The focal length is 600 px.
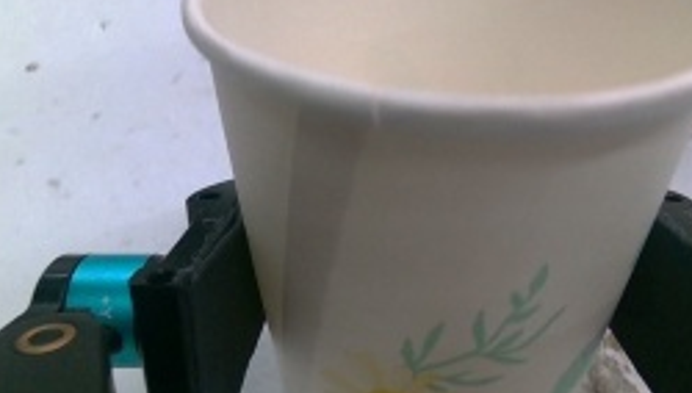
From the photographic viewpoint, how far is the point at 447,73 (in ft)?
0.330

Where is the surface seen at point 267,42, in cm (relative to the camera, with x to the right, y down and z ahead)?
(-1.1, -2.1, 8.5)

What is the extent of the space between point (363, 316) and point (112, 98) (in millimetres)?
169

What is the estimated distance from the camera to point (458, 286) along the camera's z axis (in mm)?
63

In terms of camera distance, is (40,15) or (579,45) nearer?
(579,45)

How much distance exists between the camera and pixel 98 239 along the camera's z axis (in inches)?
6.52

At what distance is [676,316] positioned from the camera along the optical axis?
7.8cm

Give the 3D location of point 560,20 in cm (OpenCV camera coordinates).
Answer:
(3.3, -2.7, 9.2)

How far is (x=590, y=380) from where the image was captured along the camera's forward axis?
0.129 metres

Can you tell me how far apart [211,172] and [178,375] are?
112 millimetres

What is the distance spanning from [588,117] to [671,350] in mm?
45

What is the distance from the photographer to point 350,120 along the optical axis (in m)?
0.055

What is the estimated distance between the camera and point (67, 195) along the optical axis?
17.8 centimetres

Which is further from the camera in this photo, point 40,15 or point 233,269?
point 40,15

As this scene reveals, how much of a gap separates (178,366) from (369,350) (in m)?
0.024

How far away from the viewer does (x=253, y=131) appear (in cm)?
6.5

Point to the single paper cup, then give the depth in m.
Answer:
(444, 228), 0.059 m

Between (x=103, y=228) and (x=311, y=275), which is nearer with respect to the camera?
(x=311, y=275)
